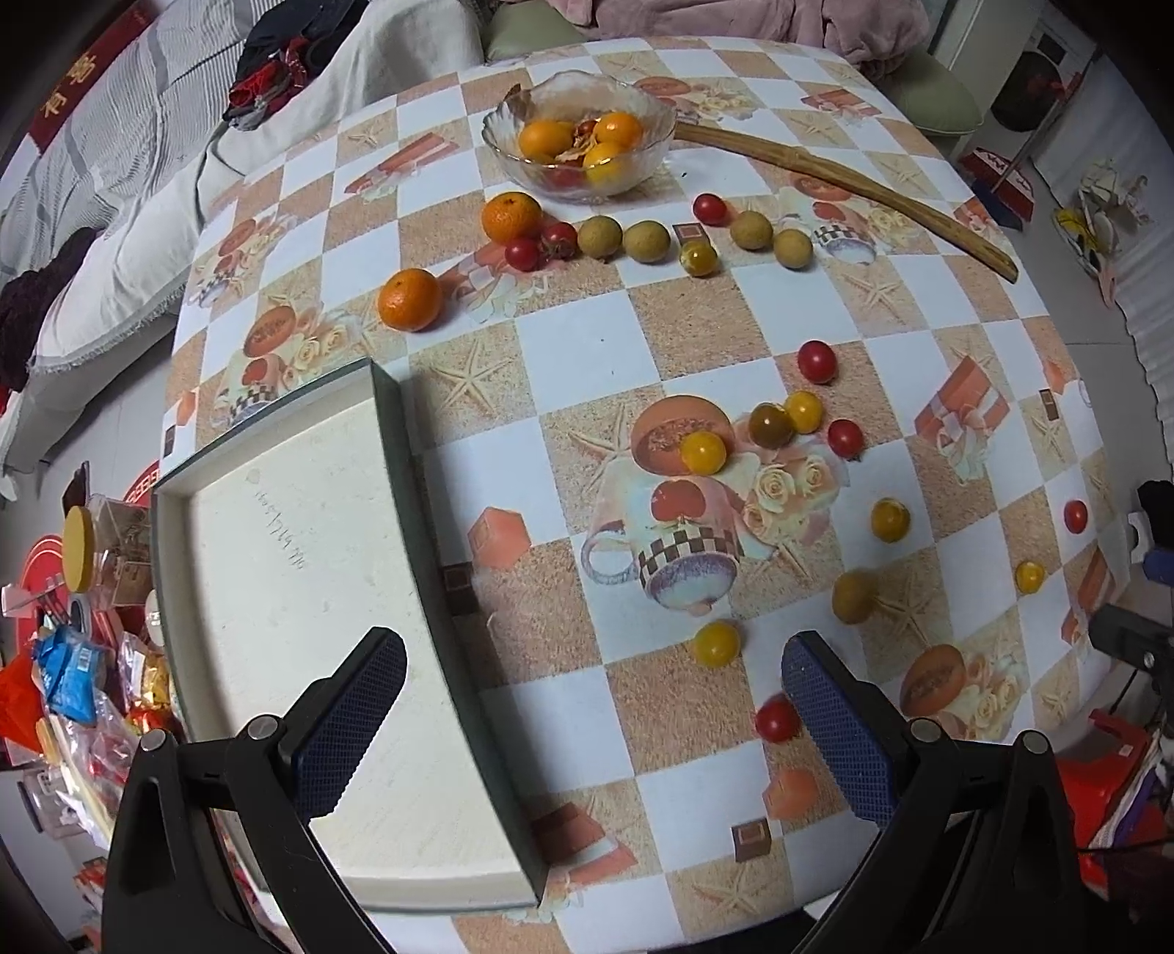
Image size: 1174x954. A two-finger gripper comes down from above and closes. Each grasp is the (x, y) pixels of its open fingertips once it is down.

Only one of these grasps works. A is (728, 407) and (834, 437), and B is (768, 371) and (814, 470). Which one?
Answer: B

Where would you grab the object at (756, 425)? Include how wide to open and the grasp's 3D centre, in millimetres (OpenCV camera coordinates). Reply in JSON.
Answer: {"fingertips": [[763, 386], [799, 462]], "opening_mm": 44, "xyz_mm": [98, -40, 216]}

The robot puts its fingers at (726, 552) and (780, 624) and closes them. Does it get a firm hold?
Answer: No

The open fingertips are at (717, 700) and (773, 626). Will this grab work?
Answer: No

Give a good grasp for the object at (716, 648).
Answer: [[685, 680], [740, 602]]

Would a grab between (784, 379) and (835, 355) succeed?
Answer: Yes

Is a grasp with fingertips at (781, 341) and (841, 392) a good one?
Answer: Yes

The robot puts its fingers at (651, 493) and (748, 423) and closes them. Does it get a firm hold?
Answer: No

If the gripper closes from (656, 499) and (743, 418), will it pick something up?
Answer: No

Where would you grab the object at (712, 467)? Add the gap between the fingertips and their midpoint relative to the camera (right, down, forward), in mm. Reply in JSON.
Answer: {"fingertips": [[663, 432], [737, 482]], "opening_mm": 44, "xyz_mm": [53, -22, 216]}

